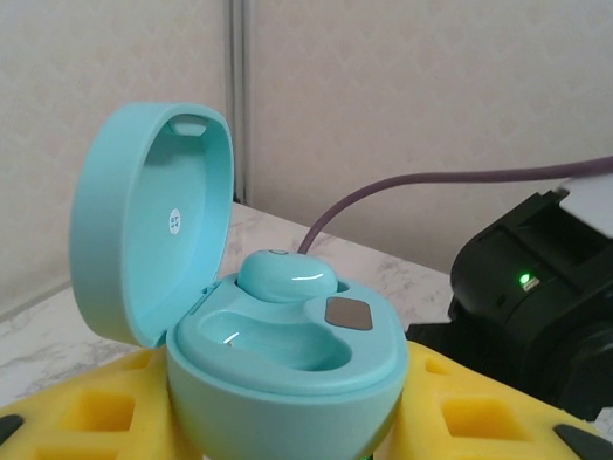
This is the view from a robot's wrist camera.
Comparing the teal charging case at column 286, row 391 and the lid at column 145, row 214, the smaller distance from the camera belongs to the teal charging case.
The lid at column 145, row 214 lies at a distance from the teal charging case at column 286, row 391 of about 5.1 cm.
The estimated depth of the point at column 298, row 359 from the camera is 8.1 cm.
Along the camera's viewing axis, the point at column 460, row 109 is 69.0 cm out.
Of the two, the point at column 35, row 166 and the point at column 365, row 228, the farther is the point at column 365, row 228.
